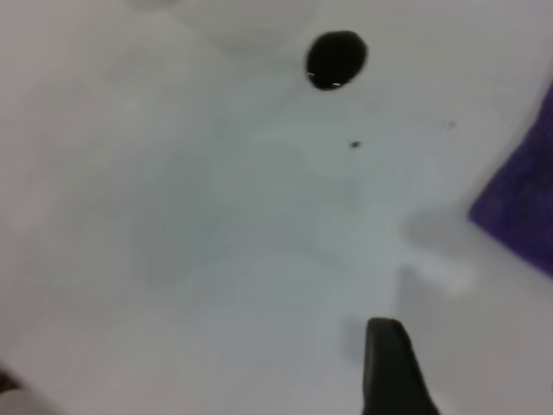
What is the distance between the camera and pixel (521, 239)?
The range from the camera to pixel (521, 239) is 11.5 in.
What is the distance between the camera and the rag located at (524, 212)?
The range from the camera to the rag located at (524, 212) is 11.5 in.
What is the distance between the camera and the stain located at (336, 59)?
The range from the camera to the stain located at (336, 59) is 12.8 in.
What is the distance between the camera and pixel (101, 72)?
The range from the camera to pixel (101, 72) is 14.3 in.
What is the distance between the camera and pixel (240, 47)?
The range from the camera to pixel (240, 47) is 13.5 in.
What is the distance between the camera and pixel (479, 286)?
The range from the camera to pixel (479, 286) is 11.7 in.
